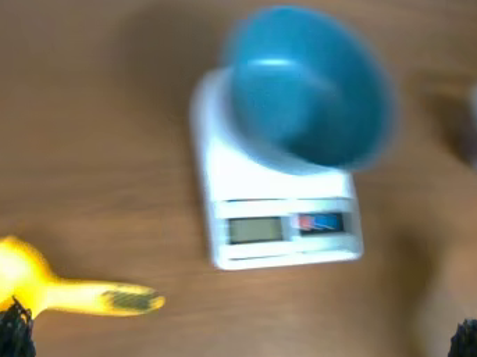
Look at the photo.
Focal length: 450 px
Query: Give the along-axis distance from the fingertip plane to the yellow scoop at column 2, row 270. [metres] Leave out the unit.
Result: 0.192
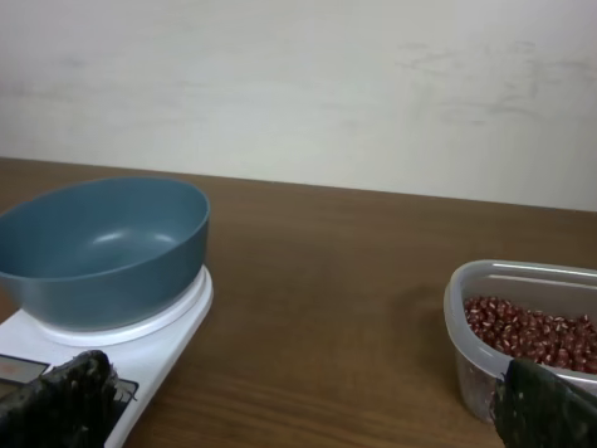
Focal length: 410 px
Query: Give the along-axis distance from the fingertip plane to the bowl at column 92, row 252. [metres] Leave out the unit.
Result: 0.267
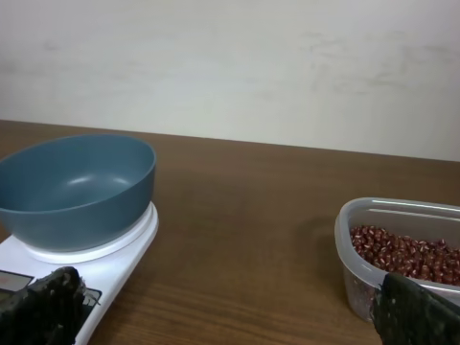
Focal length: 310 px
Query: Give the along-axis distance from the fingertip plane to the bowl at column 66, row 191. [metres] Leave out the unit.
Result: 0.268
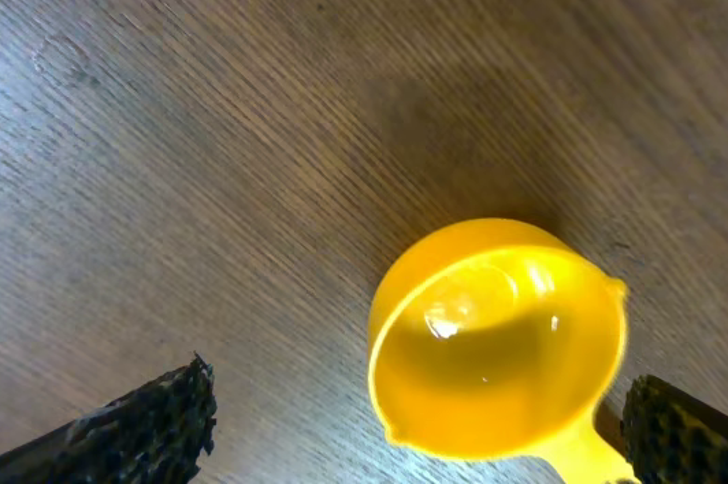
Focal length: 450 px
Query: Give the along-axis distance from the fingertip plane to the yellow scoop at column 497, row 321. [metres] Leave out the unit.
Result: 0.039
